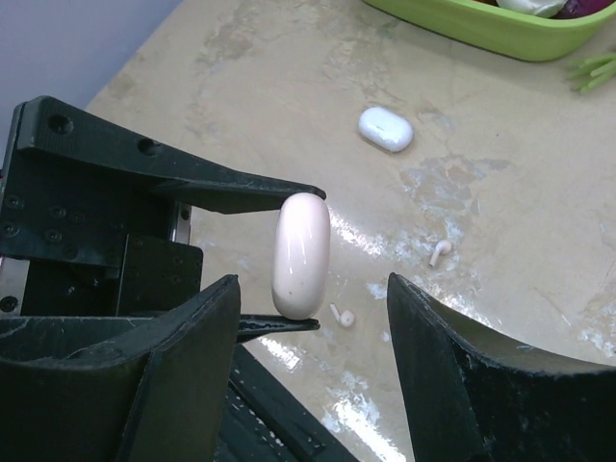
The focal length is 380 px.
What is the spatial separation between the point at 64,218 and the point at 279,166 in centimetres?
33.9

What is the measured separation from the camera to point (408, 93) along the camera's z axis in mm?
462

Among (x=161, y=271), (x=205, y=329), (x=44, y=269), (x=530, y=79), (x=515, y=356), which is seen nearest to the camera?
(x=515, y=356)

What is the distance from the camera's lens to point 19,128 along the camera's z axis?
141 mm

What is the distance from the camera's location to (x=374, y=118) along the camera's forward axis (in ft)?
1.433

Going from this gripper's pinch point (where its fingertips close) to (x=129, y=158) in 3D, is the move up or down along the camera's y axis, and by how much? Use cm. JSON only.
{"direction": "up", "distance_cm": 5.0}

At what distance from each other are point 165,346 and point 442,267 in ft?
1.162

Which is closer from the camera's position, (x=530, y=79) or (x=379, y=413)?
(x=379, y=413)

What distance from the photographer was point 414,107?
1.493 ft

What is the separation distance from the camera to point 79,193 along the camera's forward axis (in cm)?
15.9

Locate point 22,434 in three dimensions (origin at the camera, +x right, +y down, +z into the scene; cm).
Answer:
(-3.5, 2.3, 4.4)

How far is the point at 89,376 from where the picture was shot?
0.051m

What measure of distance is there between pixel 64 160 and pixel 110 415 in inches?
4.95

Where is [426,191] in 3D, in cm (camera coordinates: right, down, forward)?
(12.4, -5.1, 42.0)

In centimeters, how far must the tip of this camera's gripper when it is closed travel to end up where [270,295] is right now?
28.9

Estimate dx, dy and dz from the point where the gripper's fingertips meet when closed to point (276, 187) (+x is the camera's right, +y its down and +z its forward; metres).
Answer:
(-0.016, -0.040, 0.021)

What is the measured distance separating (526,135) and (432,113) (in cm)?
10.6

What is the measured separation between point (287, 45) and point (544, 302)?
1.504ft

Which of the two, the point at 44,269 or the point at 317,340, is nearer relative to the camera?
the point at 44,269

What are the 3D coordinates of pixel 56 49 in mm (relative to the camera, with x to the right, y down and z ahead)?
(-386, -279, 556)

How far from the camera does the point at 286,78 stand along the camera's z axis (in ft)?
1.698

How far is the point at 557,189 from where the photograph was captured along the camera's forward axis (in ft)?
1.266

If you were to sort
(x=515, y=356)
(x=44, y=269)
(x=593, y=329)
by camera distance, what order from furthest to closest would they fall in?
(x=593, y=329) → (x=44, y=269) → (x=515, y=356)

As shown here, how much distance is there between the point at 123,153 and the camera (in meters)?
0.155

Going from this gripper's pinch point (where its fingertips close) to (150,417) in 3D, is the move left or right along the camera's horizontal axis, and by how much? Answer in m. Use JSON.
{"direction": "left", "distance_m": 0.029}

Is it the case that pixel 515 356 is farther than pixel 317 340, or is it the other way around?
pixel 317 340

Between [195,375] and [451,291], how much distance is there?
334 millimetres
